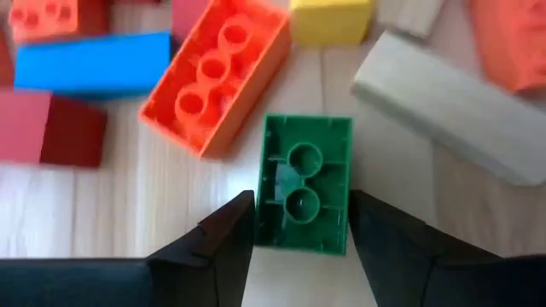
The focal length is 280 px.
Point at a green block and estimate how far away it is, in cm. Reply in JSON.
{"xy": [302, 205], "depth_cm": 9.7}
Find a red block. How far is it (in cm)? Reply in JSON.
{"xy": [52, 127], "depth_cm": 10.7}
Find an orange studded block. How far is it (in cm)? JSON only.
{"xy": [44, 20], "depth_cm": 12.2}
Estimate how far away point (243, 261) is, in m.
0.084
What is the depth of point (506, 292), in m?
0.042
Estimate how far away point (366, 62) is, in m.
0.106
